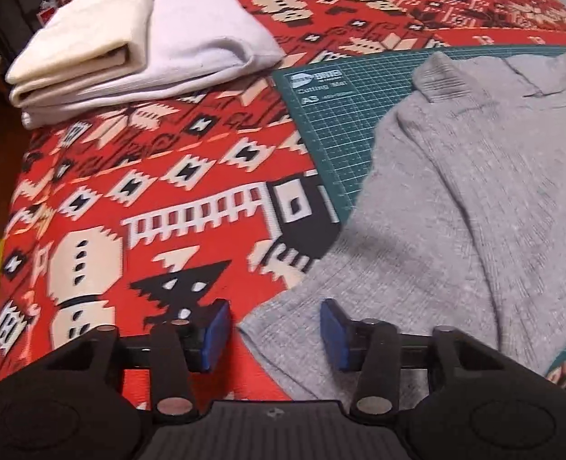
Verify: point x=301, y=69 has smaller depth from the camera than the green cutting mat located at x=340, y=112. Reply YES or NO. NO.
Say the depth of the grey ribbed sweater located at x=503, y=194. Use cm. Estimated at 19.3 cm.
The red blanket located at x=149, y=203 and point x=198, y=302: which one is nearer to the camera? Going with point x=198, y=302.
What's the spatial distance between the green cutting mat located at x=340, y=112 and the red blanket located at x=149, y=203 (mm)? 158 mm or so.
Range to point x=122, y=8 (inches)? Roughly 11.1 in from the viewpoint.
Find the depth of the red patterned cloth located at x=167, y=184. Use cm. Roughly 22.8 cm from the viewpoint.
